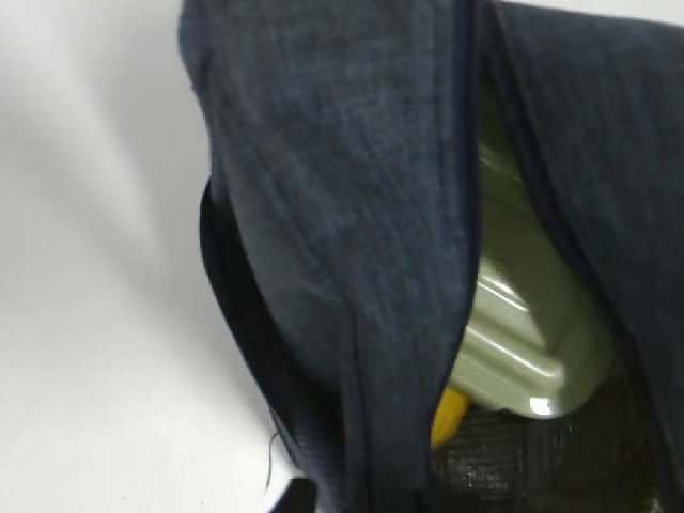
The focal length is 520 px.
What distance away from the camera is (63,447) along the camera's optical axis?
279 mm

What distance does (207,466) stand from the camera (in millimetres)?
296

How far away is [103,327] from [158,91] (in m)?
0.131

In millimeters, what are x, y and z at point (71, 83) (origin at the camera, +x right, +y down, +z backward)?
(-143, -82, -279)

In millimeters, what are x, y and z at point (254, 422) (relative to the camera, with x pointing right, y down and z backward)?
(-49, 103, -297)

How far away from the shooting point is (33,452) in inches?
10.82

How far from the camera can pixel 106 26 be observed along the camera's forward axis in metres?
0.284

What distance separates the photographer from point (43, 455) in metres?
0.276

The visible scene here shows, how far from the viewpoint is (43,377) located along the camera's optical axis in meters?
0.274

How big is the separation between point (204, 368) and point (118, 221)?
0.303 ft

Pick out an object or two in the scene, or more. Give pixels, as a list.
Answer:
- lunch box (514, 341)

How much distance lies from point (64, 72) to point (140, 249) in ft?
0.330

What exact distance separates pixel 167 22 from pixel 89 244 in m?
0.127

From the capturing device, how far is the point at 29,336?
0.891ft

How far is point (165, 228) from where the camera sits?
0.947 feet
